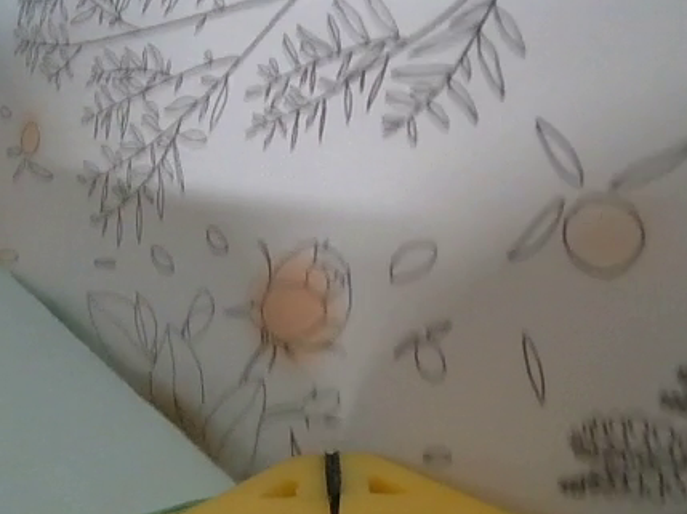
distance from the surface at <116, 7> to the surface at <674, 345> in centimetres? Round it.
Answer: ~12 centimetres
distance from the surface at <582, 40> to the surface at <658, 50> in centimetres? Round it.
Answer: ~1 centimetre
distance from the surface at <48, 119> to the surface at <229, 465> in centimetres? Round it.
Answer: ~9 centimetres
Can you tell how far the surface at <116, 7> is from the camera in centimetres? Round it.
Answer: ~13 centimetres
